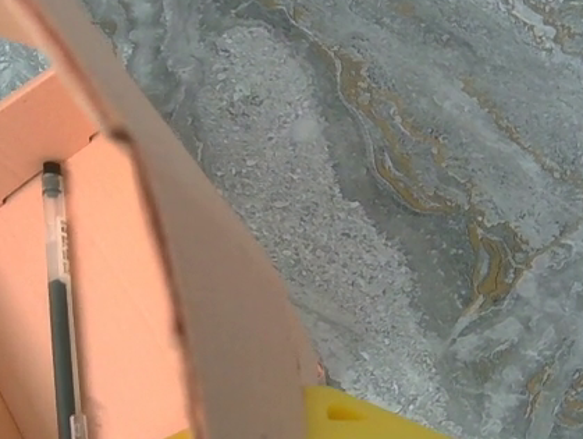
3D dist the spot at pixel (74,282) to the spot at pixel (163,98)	8.9 centimetres.
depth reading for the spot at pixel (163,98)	24.4 centimetres.
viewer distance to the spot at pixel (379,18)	24.5 centimetres.
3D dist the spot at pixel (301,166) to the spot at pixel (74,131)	9.6 centimetres.
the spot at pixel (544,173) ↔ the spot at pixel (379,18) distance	10.0 centimetres.
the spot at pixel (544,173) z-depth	21.3 centimetres.
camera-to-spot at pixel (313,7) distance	25.1 centimetres.
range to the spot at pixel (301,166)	22.6 centimetres.
